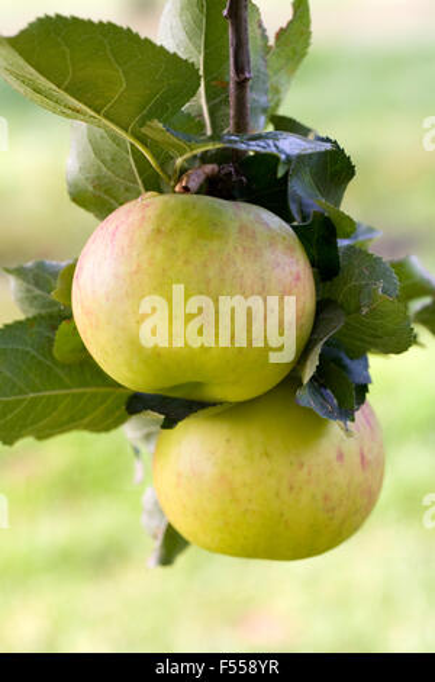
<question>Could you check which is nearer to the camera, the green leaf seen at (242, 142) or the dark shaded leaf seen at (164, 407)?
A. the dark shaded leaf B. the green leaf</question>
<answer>B</answer>
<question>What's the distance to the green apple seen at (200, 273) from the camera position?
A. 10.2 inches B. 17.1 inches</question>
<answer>B</answer>
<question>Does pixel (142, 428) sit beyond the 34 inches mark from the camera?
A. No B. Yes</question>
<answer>A</answer>
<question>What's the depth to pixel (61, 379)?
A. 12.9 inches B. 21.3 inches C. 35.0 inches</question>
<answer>B</answer>
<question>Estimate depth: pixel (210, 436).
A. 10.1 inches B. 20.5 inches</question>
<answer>B</answer>
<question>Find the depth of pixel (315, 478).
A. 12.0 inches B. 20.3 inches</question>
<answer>B</answer>
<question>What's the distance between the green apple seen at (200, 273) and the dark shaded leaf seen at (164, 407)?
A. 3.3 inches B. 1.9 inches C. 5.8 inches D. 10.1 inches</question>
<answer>A</answer>
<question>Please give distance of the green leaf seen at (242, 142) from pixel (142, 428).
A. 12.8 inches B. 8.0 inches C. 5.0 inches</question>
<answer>B</answer>
